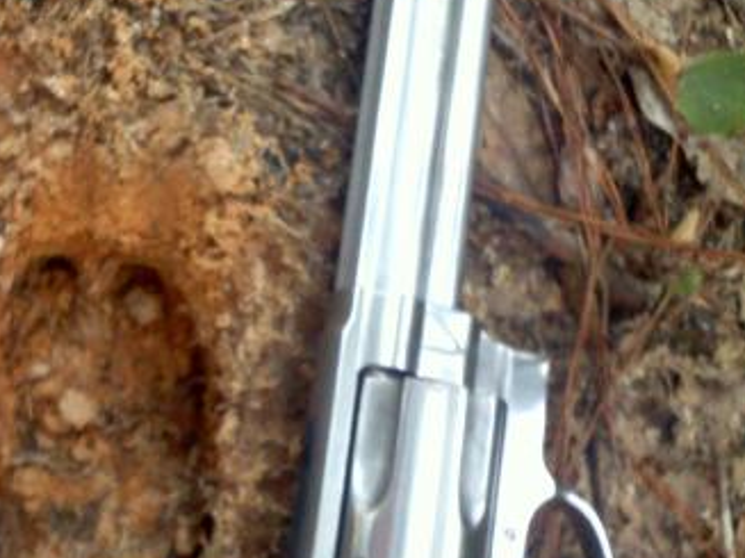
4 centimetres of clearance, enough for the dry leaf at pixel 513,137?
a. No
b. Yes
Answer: b
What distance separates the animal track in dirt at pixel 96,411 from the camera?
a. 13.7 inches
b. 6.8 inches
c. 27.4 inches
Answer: c
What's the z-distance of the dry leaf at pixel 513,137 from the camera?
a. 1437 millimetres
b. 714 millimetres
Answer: b
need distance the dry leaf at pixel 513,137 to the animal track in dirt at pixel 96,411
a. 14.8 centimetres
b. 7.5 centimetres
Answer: a
